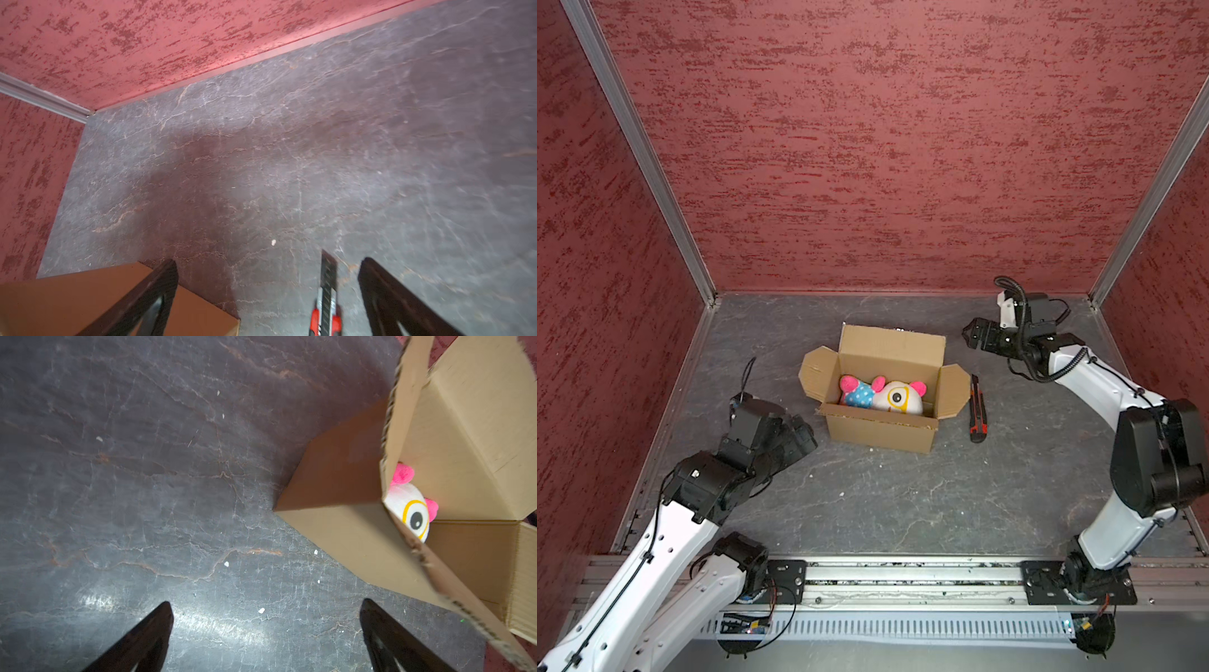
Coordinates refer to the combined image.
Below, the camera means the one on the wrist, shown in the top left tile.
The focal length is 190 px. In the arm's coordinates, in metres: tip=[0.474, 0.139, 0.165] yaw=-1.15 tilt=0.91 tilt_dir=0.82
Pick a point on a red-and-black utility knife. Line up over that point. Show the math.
Red-and-black utility knife: at (328, 291)
Where the gripper would land: (321, 251)
Error right in the image ≈ 0.005 m
Error up in the image ≈ -0.036 m
Image right, in the arm's axes = (cos(yaw), sin(yaw)) = (cos(-1.15), sin(-1.15)) = (0.408, -0.913)
Image up, in the arm's axes = (-sin(yaw), cos(yaw)) = (0.913, 0.408)
Move = error right * image right + error up * image up = 0.005 * (0.408, -0.913) + (-0.036) * (0.913, 0.408) = (-0.031, -0.019) m
Goal = tip + move = (0.474, 0.139) + (-0.031, -0.019) = (0.443, 0.120) m
Distance to move = sqrt((-0.031)^2 + (-0.019)^2) = 0.036 m
Already lined up (within 0.02 m)? 0.036 >= 0.02, so no
